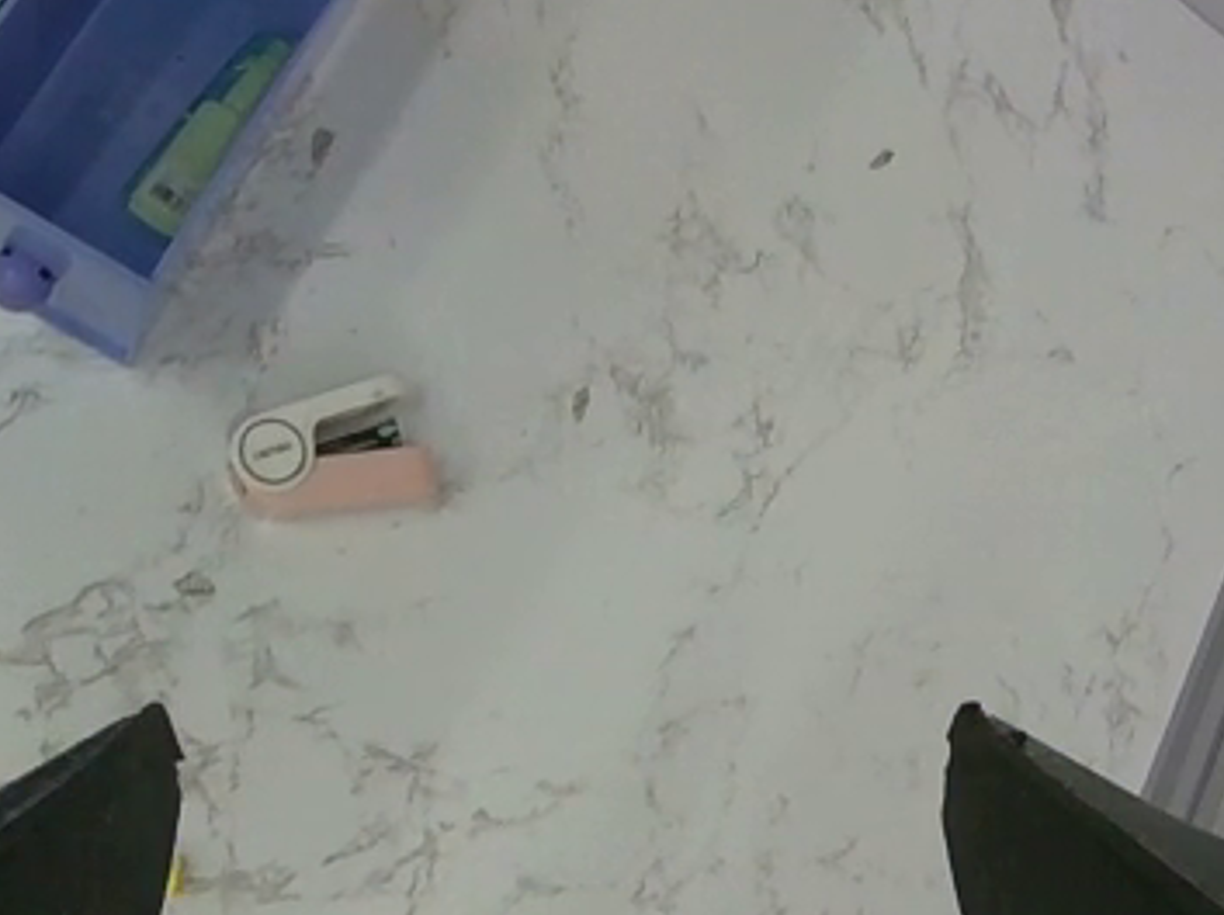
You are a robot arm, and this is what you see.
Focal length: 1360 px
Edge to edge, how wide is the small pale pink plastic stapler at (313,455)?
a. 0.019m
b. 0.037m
b
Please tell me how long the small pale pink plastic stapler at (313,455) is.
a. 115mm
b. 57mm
b
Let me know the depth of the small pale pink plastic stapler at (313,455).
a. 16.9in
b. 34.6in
a
